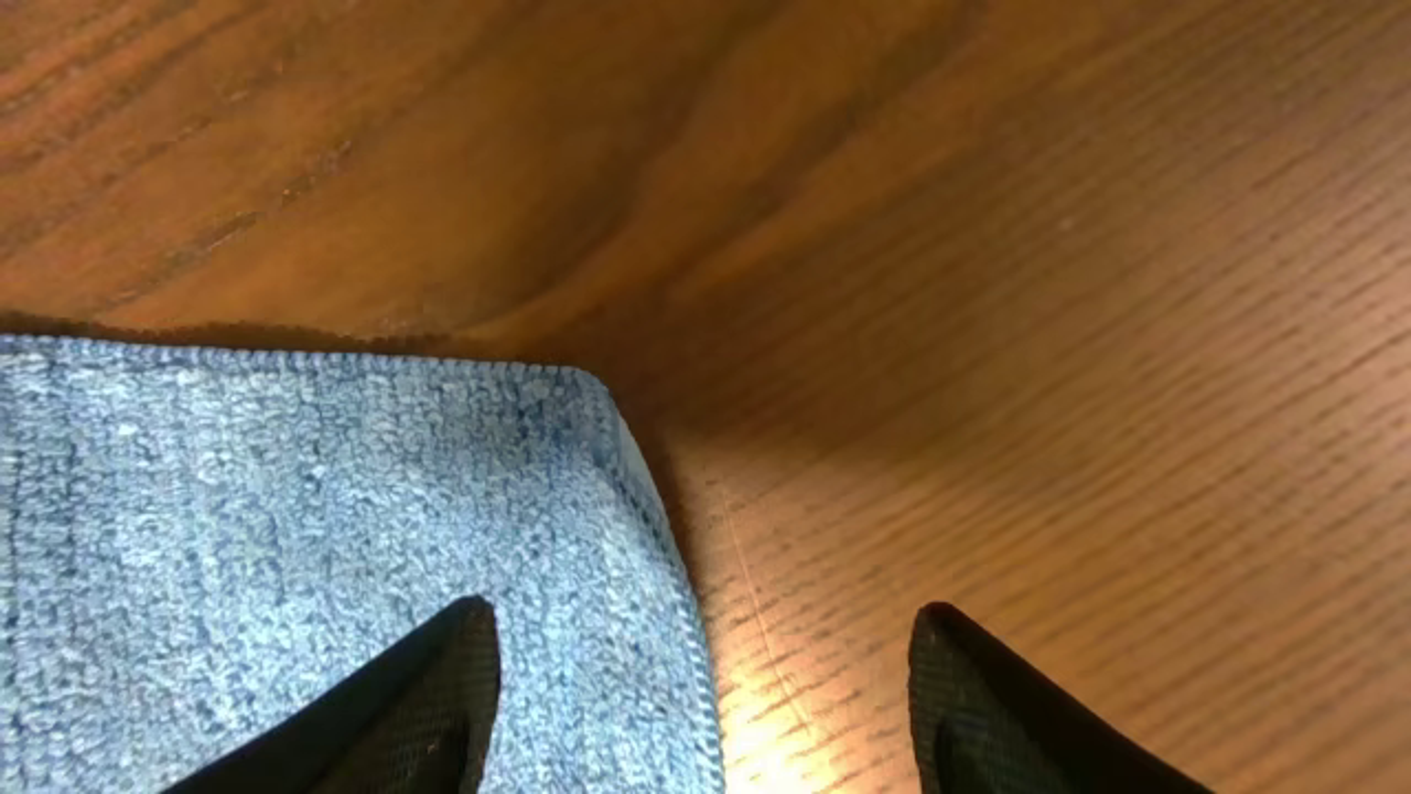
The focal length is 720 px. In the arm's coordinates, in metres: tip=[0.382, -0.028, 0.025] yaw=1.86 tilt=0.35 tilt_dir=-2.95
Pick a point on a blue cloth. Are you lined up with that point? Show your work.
Blue cloth: pixel (261, 499)
Spot straight below the gripper: (692, 572)
Error right in the image ≈ -0.076 m
Error up in the image ≈ 0.014 m
Image right, in the arm's axes = (cos(yaw), sin(yaw)) = (cos(1.86), sin(1.86)) = (-0.285, 0.958)
Image up, in the arm's axes = (-sin(yaw), cos(yaw)) = (-0.958, -0.285)
Move = error right · image right + error up · image up = -0.076 · (-0.285, 0.958) + 0.014 · (-0.958, -0.285) = (0.008, -0.077) m
Target = tip + move = (0.382, -0.028) + (0.008, -0.077) = (0.390, -0.105) m
Distance to move = √(0.008² + (-0.077)²) = 0.077 m
Lined up (within 0.02 m)? 0.077 ≥ 0.02, so no
